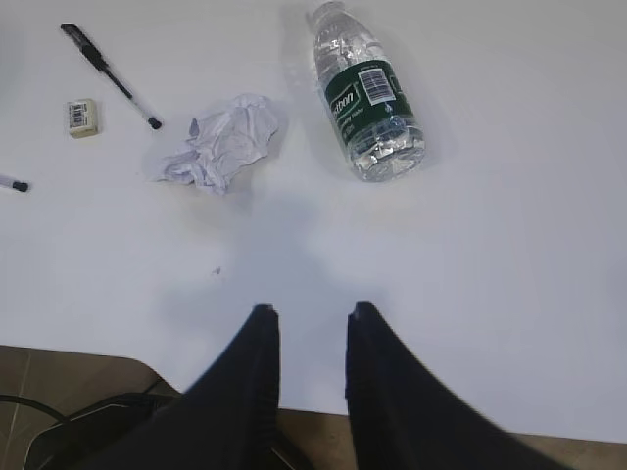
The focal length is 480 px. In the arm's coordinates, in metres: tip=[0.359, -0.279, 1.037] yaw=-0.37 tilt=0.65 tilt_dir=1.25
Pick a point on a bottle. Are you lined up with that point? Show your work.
Bottle: pixel (367, 93)
Spot straight below the gripper: (315, 321)
Error right in the image ≈ 0.042 m
Error up in the image ≈ 0.174 m
Image right, in the arm's axes = (cos(yaw), sin(yaw)) = (cos(-0.37), sin(-0.37)) = (0.932, -0.362)
Image up, in the arm's axes = (-sin(yaw), cos(yaw)) = (0.362, 0.932)
Move = error right × image right + error up × image up = 0.042 × (0.932, -0.362) + 0.174 × (0.362, 0.932) = (0.102, 0.147) m
Goal = tip + move = (0.359, -0.279) + (0.102, 0.147) = (0.461, -0.132) m
Length of the move = √(0.102² + 0.147²) = 0.179 m
Lined up (within 0.02 m)? 0.179 ≥ 0.02, so no
